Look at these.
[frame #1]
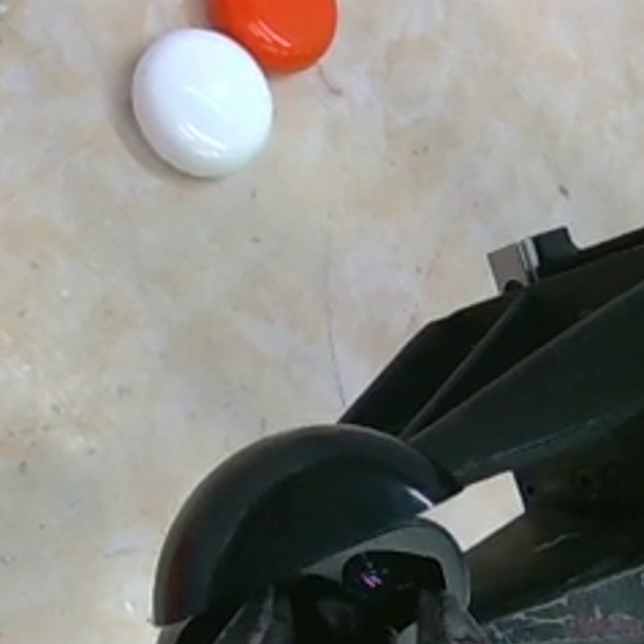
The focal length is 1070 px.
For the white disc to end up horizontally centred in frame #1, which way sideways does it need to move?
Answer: right
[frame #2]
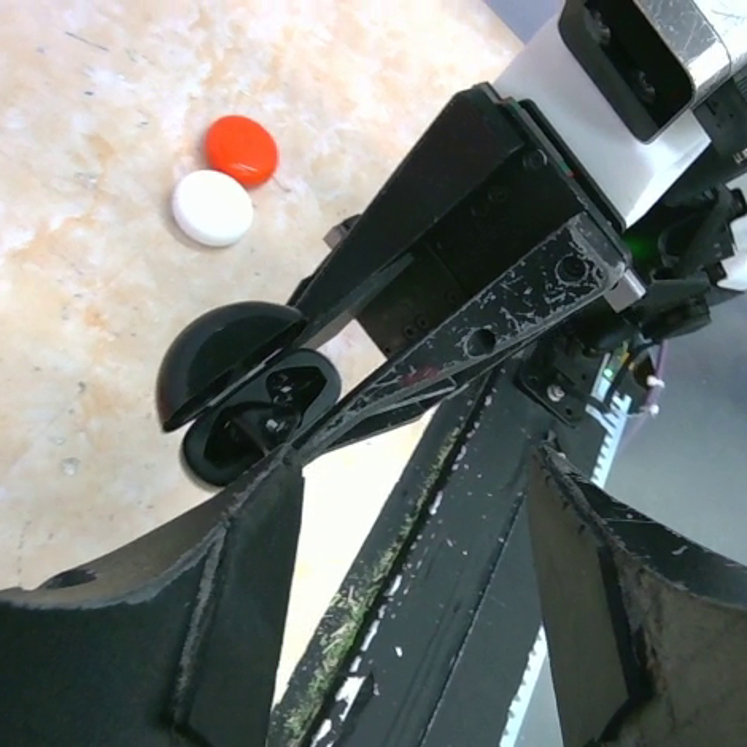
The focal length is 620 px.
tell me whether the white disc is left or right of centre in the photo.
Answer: left
